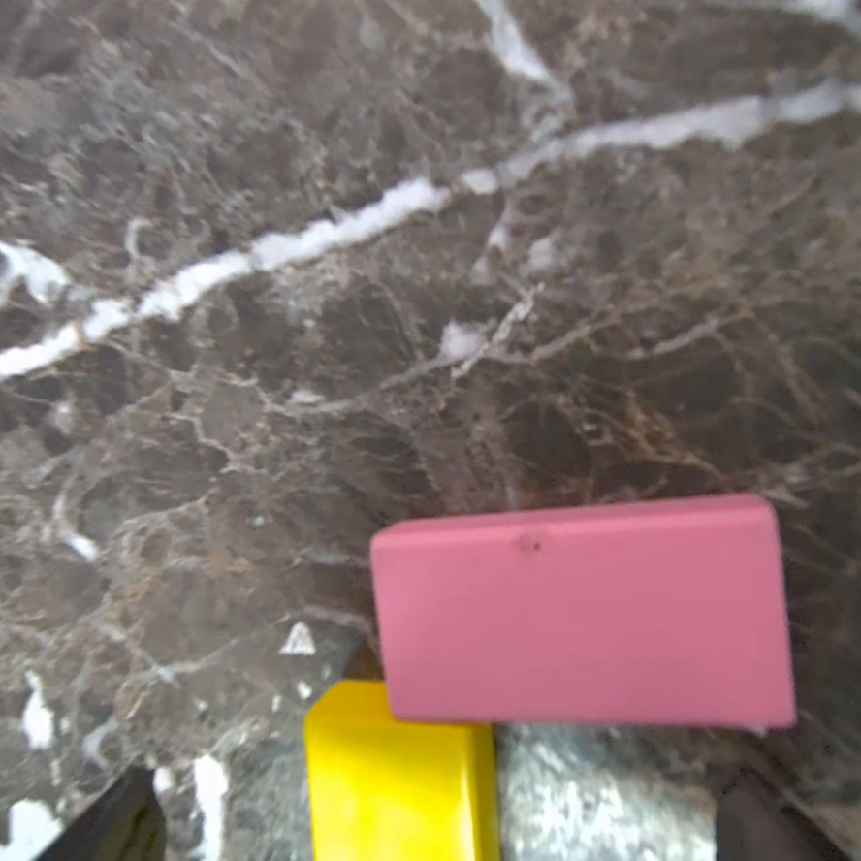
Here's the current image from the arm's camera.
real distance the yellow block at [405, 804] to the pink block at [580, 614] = 4.3 cm
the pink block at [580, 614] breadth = 3.0 cm
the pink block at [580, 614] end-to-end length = 5.9 cm
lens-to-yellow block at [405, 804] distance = 10.7 cm
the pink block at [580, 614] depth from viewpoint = 9.7 cm
